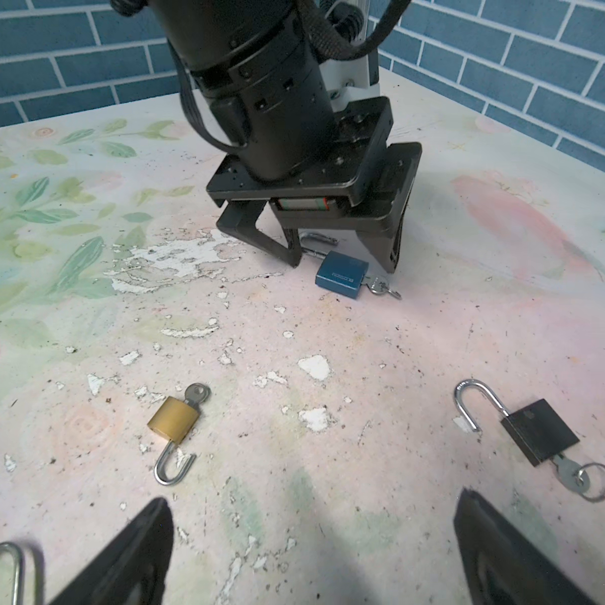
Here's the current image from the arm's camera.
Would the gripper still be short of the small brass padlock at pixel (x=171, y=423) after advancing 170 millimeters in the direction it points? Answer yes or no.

No.

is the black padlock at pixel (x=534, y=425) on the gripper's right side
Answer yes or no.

Yes.

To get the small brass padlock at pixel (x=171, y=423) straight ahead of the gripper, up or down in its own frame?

Down.

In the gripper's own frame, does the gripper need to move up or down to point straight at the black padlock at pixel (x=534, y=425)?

Down.

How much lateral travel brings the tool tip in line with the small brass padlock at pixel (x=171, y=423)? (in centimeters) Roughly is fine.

Left 8 centimeters.

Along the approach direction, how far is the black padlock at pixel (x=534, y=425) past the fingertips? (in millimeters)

92 millimeters.

